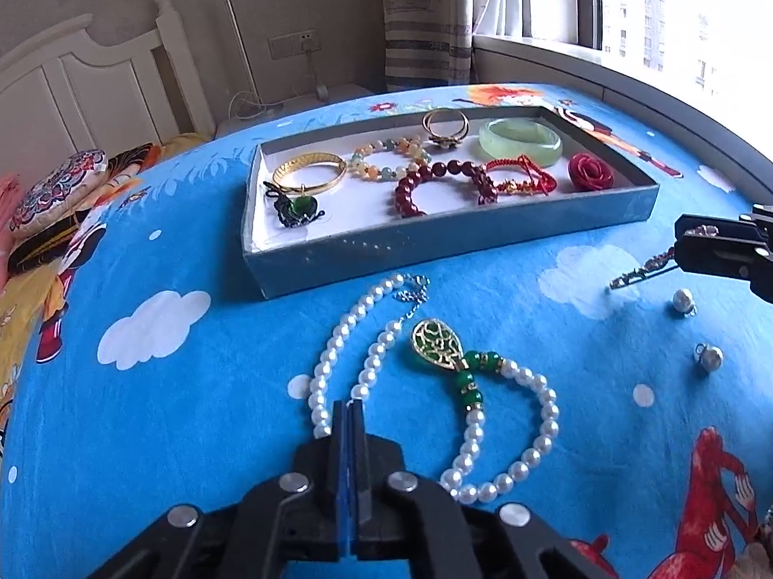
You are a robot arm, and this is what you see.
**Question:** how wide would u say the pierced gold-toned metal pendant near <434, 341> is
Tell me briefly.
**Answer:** The true width of the pierced gold-toned metal pendant near <434, 341> is 2.5 centimetres.

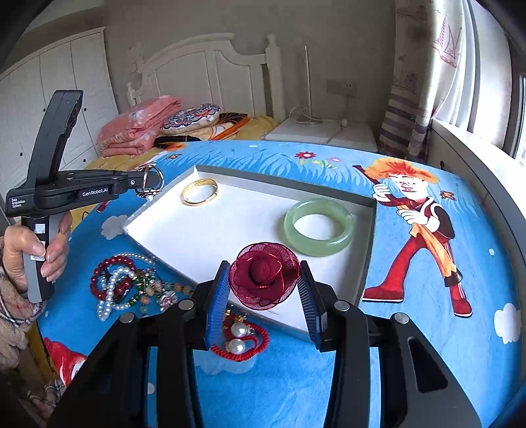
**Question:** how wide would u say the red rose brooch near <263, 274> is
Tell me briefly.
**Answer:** The true width of the red rose brooch near <263, 274> is 3.7 centimetres.

